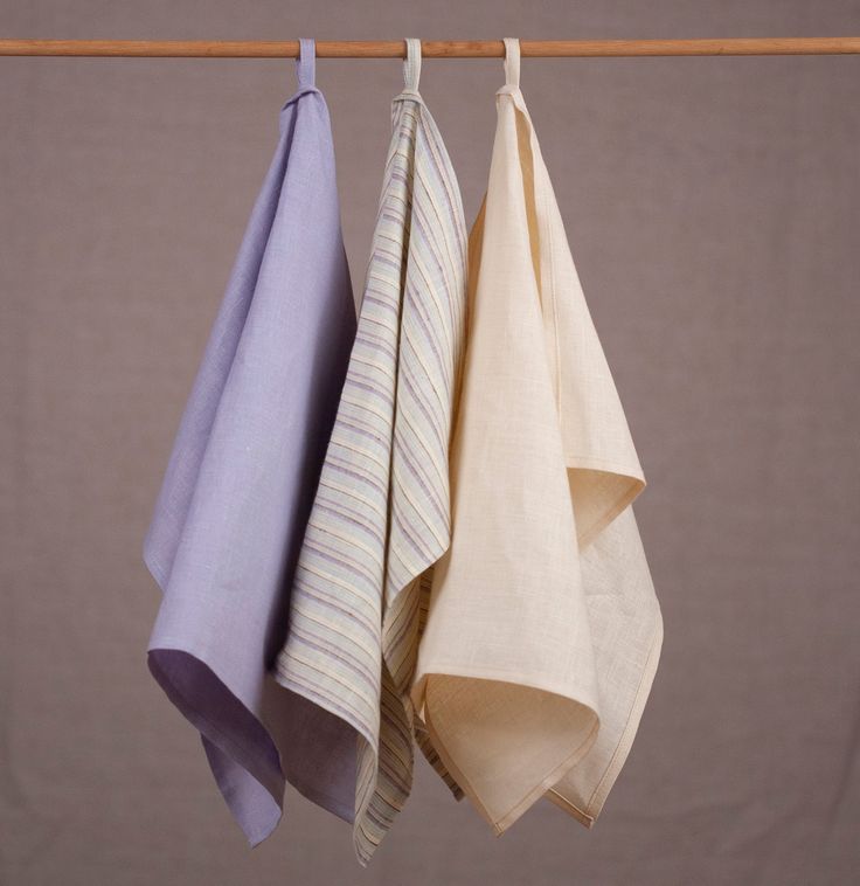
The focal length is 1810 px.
The lavender linen towel located at <261, 485> length (feet)? Leave out the unit. Answer: 2.1
Any idea how far the lavender linen towel located at <261, 485> is from the fabric hanging loop located at <411, 66> (feet)? Leave out the unit. Answer: 1.3
Planning a pinch grasp: is the fabric hanging loop located at <411, 66> narrower than the 0.09ft finger gap? Answer: Yep.
So how far away from us is the lavender linen towel located at <261, 485> in this picture (feet)? Leave out the unit. Answer: 4.6
